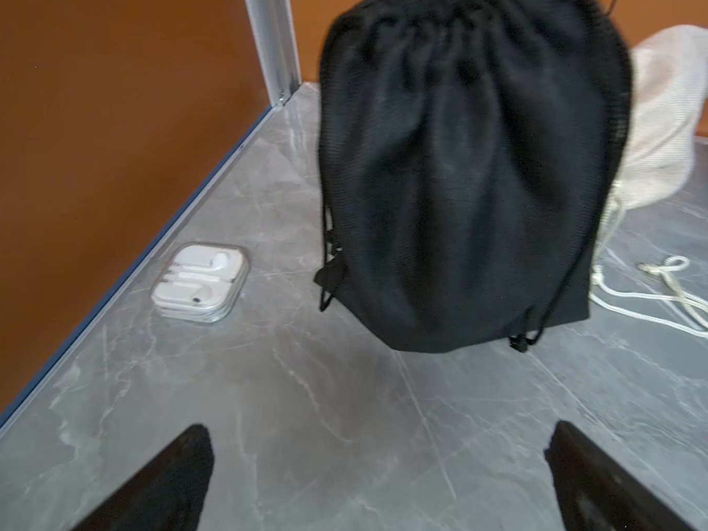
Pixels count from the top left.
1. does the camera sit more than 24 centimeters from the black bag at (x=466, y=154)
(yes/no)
No.
